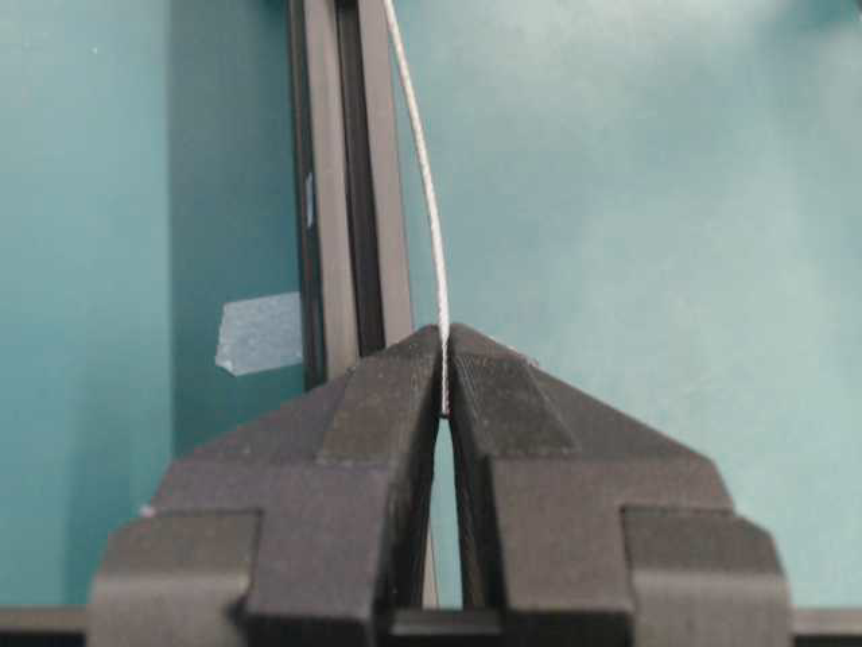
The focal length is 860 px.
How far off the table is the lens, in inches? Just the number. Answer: 7.8
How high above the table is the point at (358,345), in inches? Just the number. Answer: 1.3
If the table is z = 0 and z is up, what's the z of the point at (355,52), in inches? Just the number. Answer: 1.2
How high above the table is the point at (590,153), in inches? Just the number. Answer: 0.0
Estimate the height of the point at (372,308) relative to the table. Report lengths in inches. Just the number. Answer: 1.3
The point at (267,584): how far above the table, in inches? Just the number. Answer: 5.4
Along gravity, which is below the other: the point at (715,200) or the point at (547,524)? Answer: point at (715,200)
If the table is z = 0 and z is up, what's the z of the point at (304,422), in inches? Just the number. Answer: 4.6
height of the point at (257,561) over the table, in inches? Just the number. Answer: 5.3
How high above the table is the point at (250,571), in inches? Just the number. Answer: 5.3
